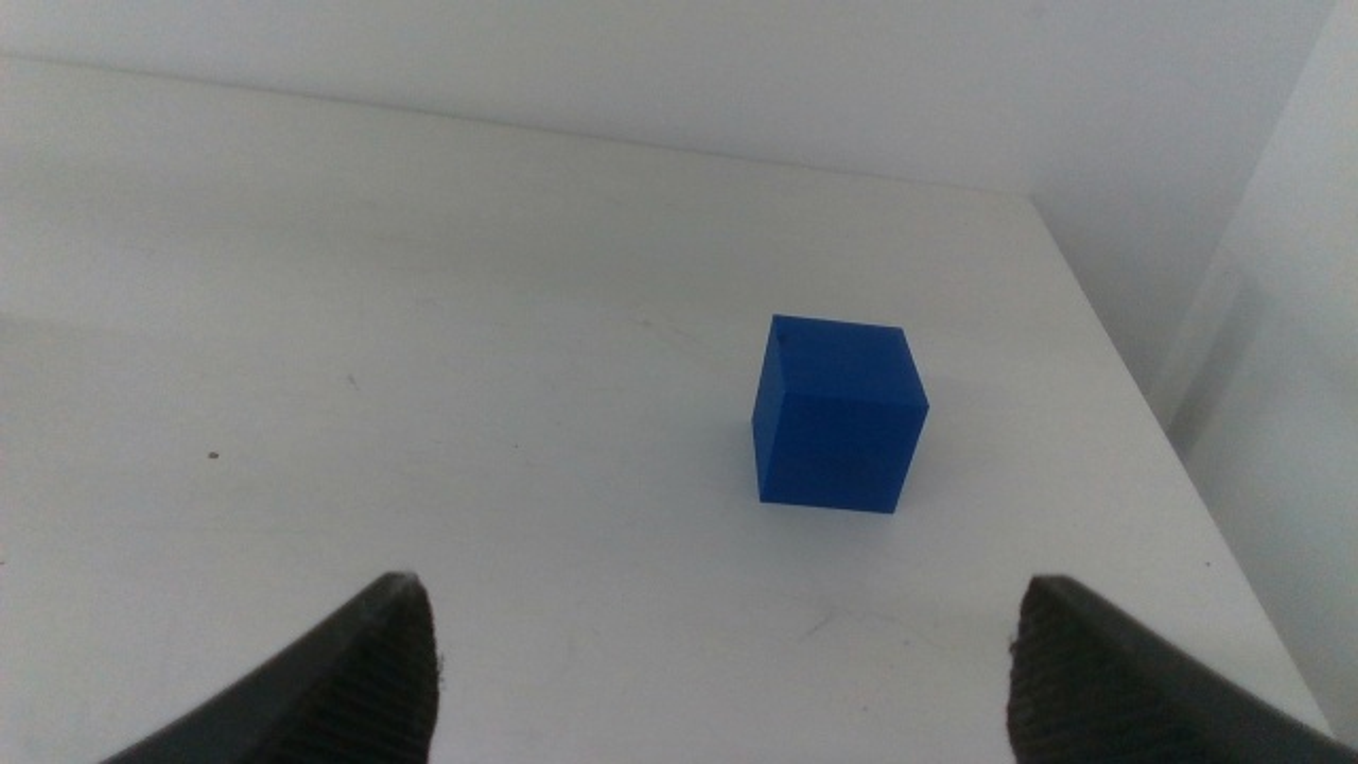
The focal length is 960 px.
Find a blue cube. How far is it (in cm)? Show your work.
Location: (841, 406)
Opposite edges: (831, 506), (849, 324)
Size in the image = √((849 - 831)² + (506 - 324)²) = 183 px
Real size ≈ 6.9 cm
Depth = focal length × real size / size in the image = 960 × 6.9 / 183 = 36.2 cm
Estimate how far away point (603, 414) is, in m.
0.390
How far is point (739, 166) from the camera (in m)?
0.619
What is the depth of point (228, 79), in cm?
60.7
